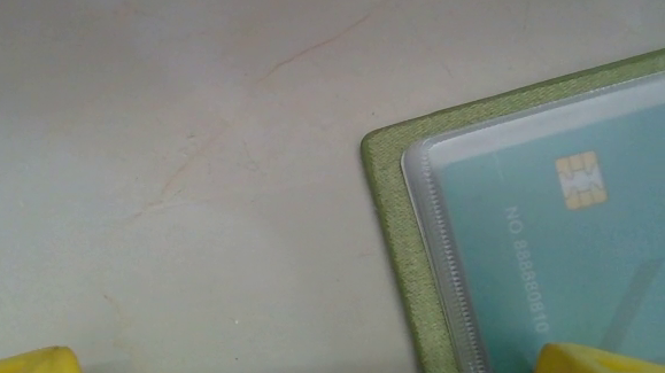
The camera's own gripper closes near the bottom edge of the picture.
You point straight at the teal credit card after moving 2 in right and 1 in up.
